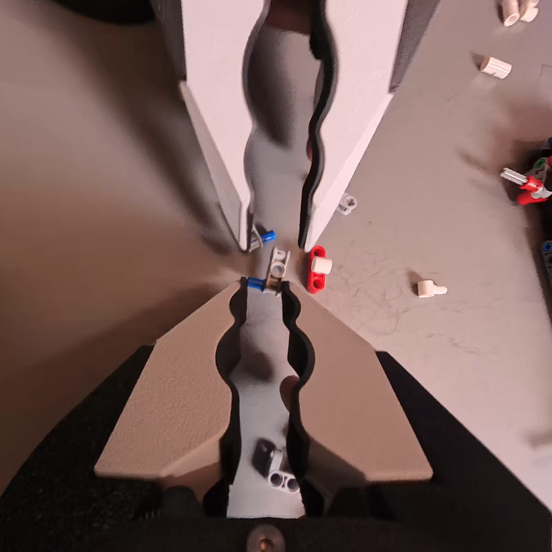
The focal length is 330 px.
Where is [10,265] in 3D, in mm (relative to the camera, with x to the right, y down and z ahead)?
(-117, -4, 144)

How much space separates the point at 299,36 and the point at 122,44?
0.324ft

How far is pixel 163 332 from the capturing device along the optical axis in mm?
150

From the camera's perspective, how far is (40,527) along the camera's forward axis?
0.049 meters

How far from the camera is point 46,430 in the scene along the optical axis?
12.9 centimetres

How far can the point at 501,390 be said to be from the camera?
181mm

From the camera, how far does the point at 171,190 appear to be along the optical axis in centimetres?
17.0

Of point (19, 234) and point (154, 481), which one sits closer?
point (154, 481)

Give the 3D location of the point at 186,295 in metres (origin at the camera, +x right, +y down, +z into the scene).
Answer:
(-0.043, 0.011, 0.157)

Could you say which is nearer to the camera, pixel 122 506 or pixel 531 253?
pixel 122 506

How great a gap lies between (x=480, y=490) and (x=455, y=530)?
10 mm

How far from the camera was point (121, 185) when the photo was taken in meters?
0.165

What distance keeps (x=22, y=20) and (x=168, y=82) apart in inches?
2.86

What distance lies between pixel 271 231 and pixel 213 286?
0.130 ft

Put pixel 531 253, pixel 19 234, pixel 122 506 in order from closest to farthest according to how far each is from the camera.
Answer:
pixel 122 506 → pixel 19 234 → pixel 531 253

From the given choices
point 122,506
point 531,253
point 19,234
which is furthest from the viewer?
point 531,253

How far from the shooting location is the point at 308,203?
0.136m

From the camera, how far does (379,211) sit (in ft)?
0.637

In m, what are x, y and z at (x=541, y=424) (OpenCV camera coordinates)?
(0.149, 0.084, 0.181)

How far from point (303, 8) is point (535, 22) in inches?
8.62

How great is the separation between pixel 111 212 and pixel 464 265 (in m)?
0.193

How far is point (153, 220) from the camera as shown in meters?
0.163
